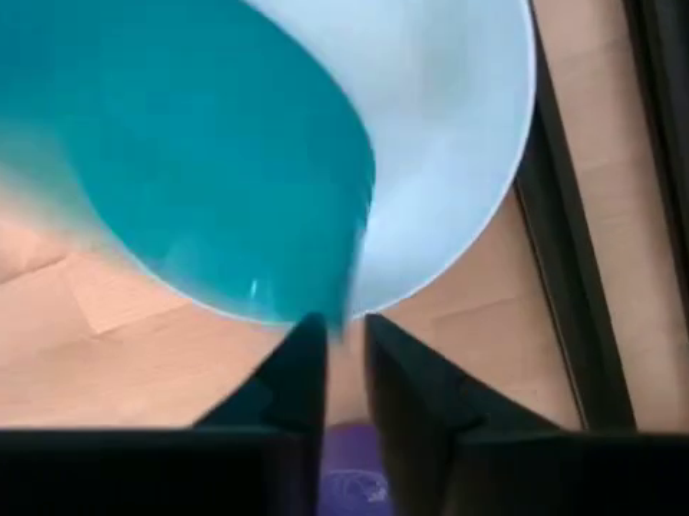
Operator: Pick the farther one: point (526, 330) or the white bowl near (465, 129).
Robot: point (526, 330)
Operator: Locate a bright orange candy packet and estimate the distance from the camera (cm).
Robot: Not found
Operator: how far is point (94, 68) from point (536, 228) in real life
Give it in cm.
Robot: 20.7
